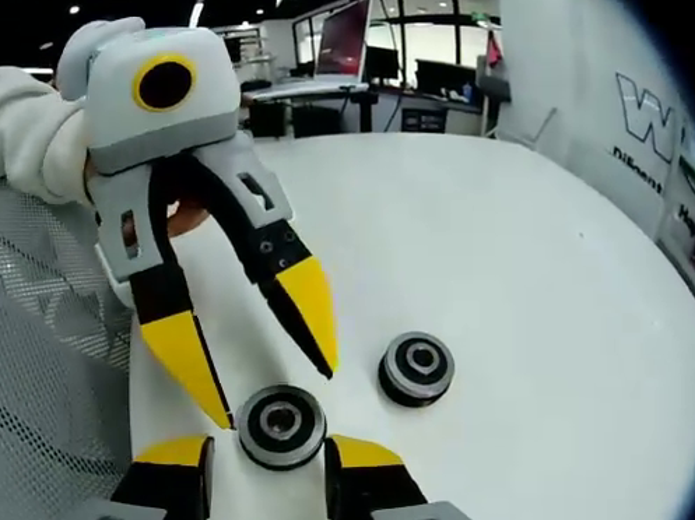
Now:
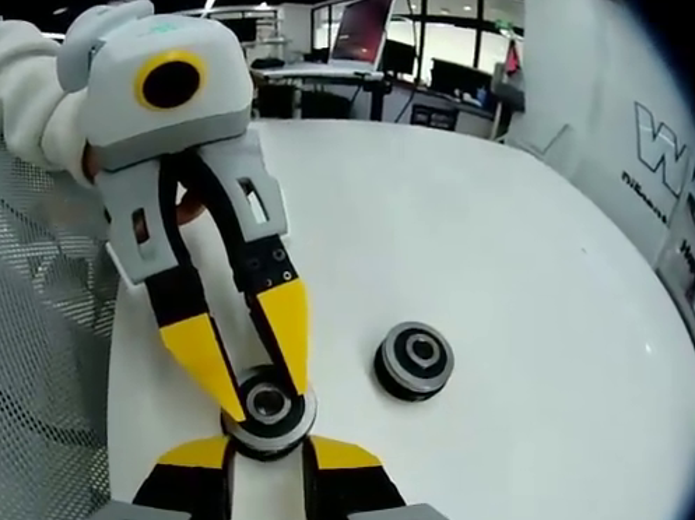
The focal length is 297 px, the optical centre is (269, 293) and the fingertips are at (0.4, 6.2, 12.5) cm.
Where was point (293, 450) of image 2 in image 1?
[310, 460]
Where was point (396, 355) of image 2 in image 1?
[398, 365]
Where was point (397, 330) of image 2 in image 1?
[398, 341]
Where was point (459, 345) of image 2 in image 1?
[460, 349]
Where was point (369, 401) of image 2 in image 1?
[376, 410]
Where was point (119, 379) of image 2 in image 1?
[138, 406]
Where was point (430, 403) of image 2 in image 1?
[433, 407]
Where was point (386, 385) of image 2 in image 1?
[390, 393]
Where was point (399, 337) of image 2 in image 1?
[399, 348]
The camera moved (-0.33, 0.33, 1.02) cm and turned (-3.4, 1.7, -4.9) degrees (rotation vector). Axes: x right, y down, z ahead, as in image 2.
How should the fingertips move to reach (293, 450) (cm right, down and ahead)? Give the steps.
Match in image 1: (310, 460)
Lens distortion: too large to triangulate
Depth ~ 12.3 cm
Right of the camera ~ 1.1 cm
Down from the camera ~ 7.3 cm
From the fingertips = (right, down, depth) - fingertips = (1.1, 7.3, 12.3) - (0.4, 6.2, 12.5) = (0.7, 1.1, -0.2) cm
Between the fingers? maybe
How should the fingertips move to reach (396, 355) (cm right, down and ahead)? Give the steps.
Match in image 1: (398, 365)
Lens distortion: too large to triangulate
Depth ~ 13.8 cm
Right of the camera ~ 6.4 cm
Down from the camera ~ 3.2 cm
From the fingertips = (right, down, depth) - fingertips = (6.4, 3.2, 13.8) - (0.4, 6.2, 12.5) = (6.0, -3.0, 1.3) cm
Between the fingers? no
